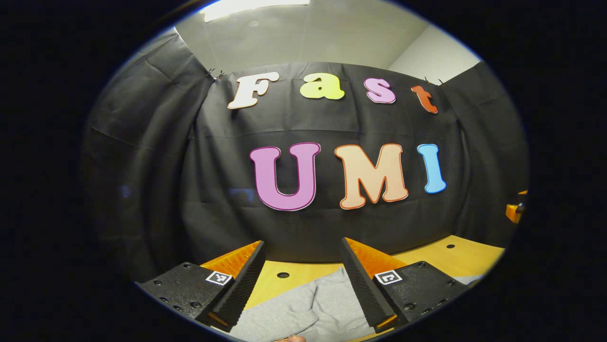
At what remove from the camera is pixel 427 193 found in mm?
553

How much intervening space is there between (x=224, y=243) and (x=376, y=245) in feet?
2.368

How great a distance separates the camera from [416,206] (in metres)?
0.551

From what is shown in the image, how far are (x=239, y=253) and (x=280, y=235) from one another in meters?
0.560

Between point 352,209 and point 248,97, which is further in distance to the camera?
point 248,97

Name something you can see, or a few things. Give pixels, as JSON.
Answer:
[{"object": "wooden tabletop", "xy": [446, 259]}, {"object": "grey garment", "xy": [308, 310]}]

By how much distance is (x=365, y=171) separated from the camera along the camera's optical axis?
60.3 cm

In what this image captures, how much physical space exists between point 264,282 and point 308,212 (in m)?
0.382

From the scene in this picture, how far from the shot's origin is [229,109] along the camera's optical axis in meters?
0.685

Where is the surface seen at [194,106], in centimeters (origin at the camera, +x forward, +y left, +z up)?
(59.8, 59.9, 41.8)

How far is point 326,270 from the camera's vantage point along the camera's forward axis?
1.698 feet

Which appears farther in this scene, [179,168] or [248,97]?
[248,97]

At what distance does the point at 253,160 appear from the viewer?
0.639 m

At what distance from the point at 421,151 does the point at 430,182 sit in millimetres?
182

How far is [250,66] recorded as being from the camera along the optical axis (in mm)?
783

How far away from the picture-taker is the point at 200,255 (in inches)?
22.01

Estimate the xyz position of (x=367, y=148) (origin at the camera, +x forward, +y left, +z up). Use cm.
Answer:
(61.8, -28.1, 12.1)

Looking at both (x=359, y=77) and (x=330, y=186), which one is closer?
(x=330, y=186)
